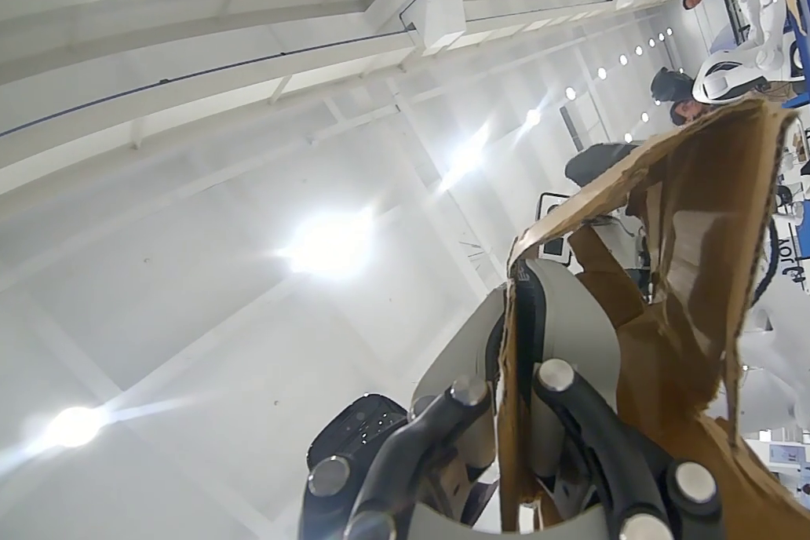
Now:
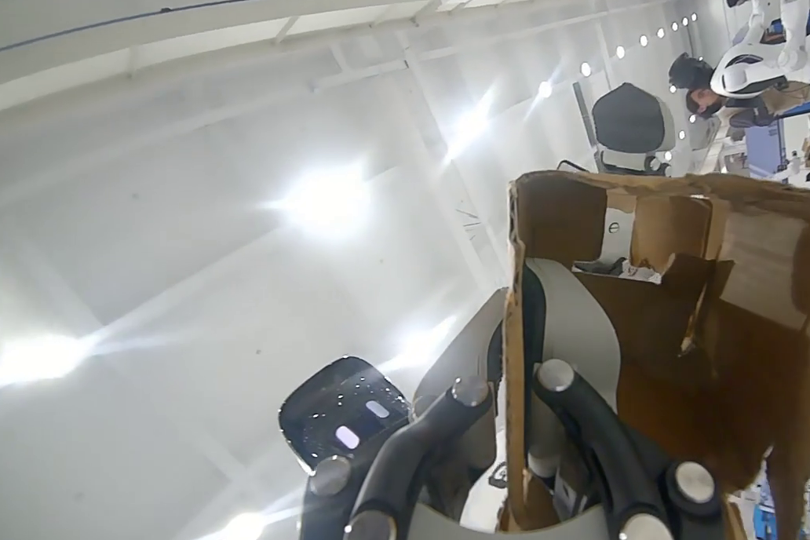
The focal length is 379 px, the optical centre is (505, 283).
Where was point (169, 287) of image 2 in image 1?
[185, 345]
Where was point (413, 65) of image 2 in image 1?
[404, 109]
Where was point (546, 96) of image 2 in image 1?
[535, 123]
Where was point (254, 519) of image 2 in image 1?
out of view
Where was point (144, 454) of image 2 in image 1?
[170, 515]
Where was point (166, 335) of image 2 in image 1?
[184, 393]
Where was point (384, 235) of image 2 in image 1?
[391, 273]
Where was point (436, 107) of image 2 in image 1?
[430, 146]
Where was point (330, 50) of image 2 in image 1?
[324, 103]
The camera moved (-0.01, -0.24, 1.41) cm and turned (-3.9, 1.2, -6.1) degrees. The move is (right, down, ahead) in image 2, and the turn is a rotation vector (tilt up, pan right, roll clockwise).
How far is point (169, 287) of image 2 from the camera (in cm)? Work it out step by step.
Same point in image 1: (185, 345)
Lens distortion: too large to triangulate
Depth by eye ≈ 292.7 cm
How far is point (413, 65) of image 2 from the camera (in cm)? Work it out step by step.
Same point in image 1: (404, 109)
Lens distortion: small
Without the rotation = (404, 109) rotated by (3.9, -1.2, 6.1) degrees = (413, 65)
Shift in x = 413 - 413 = 0 px, too small to triangulate
Depth by eye ≈ 437.2 cm
